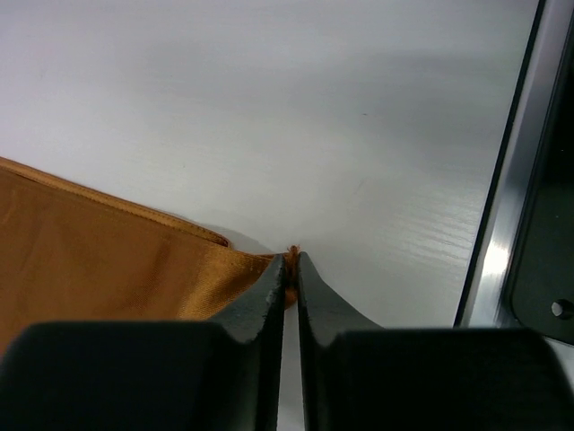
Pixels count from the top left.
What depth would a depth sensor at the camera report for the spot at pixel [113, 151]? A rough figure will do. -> Approx. 8 inches
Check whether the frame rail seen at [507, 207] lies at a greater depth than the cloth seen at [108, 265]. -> No
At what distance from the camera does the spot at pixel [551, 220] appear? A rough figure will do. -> Approx. 5 inches
